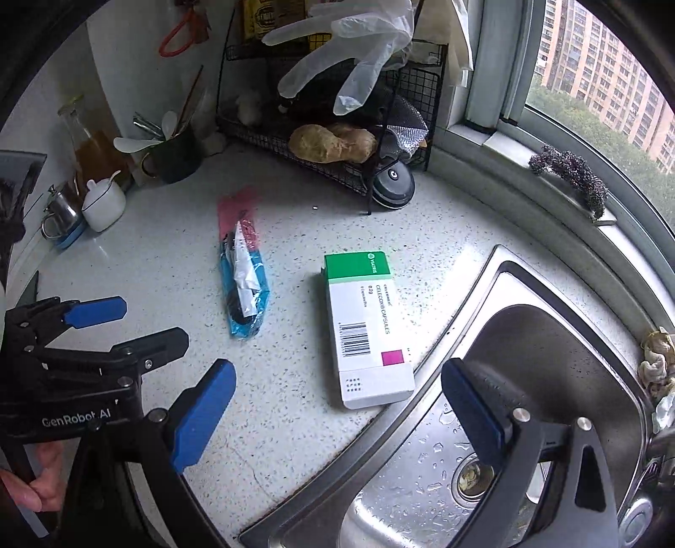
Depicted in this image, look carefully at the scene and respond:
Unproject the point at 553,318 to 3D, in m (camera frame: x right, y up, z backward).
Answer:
(0.252, -0.036, -0.222)

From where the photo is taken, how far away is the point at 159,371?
0.194 meters

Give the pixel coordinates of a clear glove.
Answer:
(350, 55)

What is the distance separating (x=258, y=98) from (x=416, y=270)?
15.42 inches

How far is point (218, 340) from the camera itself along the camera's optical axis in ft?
0.697

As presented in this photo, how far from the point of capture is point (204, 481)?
14.5cm

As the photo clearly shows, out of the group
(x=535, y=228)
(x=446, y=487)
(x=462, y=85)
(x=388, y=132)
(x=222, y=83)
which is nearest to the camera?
(x=446, y=487)

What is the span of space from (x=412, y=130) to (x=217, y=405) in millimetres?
318

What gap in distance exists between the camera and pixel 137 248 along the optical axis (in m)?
0.278

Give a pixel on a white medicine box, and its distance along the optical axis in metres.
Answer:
[367,329], 0.192 metres

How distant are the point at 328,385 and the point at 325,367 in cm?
1.5

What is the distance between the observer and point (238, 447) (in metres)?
0.164

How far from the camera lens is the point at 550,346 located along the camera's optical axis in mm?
237

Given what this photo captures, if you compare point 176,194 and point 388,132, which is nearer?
point 388,132

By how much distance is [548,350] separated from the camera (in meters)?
0.243

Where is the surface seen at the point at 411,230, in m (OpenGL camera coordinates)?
(0.082, 0.065, -0.277)

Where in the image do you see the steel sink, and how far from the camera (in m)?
[549,358], 0.247 m

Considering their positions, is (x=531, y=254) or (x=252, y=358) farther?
(x=531, y=254)

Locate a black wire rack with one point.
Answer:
(338,169)

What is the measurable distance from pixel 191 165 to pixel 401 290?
1.307 ft

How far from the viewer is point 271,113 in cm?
31.6
